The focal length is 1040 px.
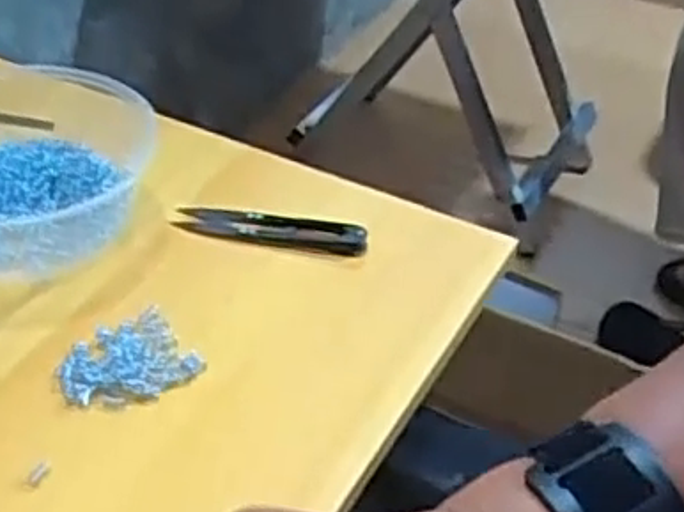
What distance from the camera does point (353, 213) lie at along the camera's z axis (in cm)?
56.9

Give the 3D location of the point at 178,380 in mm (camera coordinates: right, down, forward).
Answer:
(-75, 57, 469)

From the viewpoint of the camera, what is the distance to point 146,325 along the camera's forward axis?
487 mm

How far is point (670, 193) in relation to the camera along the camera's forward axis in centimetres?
94.7

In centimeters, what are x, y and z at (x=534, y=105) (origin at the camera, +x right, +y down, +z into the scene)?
(28.0, -22.3, 159.2)

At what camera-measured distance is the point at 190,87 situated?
1.44 meters

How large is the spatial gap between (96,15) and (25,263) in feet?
2.40

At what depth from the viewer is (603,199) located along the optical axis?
5.103 feet

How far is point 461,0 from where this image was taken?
1.37m

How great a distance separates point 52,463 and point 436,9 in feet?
3.43

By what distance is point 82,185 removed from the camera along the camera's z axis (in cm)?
55.7

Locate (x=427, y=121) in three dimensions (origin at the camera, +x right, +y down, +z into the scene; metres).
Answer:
(0.136, -0.219, 1.726)

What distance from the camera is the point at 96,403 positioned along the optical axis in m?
0.45

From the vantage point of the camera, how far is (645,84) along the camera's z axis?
1.72 metres
